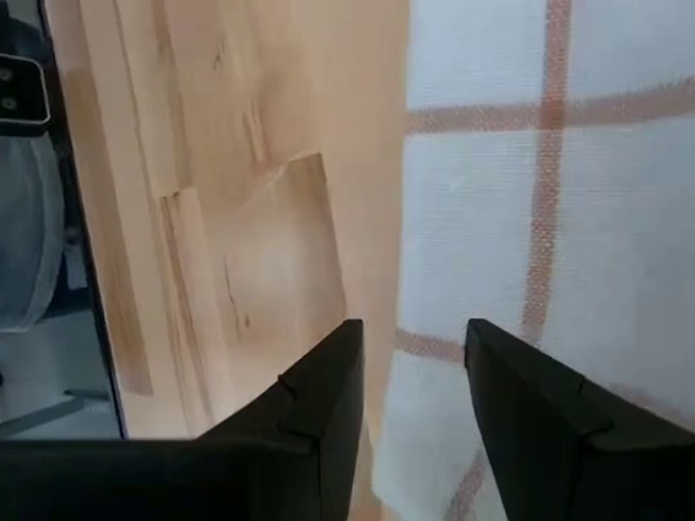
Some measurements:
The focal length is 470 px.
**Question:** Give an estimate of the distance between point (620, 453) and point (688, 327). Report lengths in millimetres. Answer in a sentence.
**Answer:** distance from point (620, 453) to point (688, 327) is roughly 81 mm

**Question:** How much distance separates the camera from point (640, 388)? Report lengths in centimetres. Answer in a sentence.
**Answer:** Point (640, 388) appears at a camera distance of 11.8 cm.

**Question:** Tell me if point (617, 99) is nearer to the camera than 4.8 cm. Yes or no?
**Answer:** no

